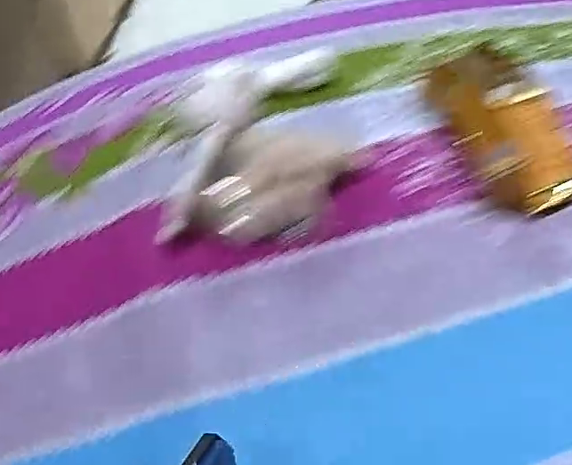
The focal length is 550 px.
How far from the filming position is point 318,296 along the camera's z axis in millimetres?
217

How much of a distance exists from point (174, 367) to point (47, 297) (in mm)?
93

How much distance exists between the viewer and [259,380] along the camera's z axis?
0.644 feet

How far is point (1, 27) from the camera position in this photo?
39.86 inches

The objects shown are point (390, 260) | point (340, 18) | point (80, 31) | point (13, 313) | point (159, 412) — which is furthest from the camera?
point (80, 31)

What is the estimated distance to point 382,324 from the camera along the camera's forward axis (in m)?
0.201

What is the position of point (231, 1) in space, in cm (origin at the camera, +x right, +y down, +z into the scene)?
(-26.7, -96.0, 214.3)

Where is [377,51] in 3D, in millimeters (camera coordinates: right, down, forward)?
(58, -126, 360)

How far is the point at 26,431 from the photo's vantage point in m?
0.202

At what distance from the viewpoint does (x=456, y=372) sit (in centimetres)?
17.9

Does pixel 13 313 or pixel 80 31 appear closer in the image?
pixel 13 313

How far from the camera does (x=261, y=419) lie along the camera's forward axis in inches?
7.26

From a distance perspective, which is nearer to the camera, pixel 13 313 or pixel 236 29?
pixel 13 313

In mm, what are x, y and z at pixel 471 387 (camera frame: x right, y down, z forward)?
(63, 53, 174)

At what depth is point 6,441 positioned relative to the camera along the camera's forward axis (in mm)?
201

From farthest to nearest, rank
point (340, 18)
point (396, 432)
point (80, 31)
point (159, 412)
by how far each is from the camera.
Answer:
point (80, 31) > point (340, 18) > point (159, 412) > point (396, 432)

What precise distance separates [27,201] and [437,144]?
252 millimetres

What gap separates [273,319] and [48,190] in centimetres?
19.6

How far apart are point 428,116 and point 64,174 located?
22.8 cm

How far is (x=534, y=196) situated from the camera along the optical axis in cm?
21.7

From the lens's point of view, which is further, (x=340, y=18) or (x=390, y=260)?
(x=340, y=18)

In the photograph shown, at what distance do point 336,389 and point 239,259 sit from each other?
81mm

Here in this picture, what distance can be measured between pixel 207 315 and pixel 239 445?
0.061 m
